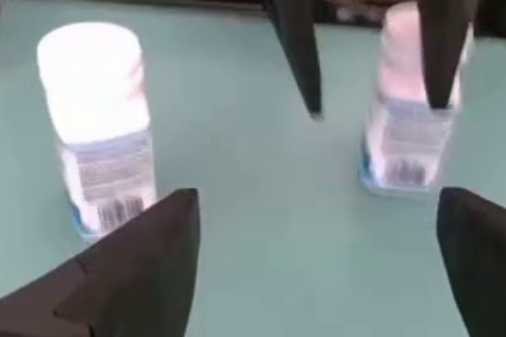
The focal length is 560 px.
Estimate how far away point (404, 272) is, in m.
0.237
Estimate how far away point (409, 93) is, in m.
0.241
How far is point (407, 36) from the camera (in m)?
0.243
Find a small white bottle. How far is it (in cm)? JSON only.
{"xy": [88, 52], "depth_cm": 21.2}
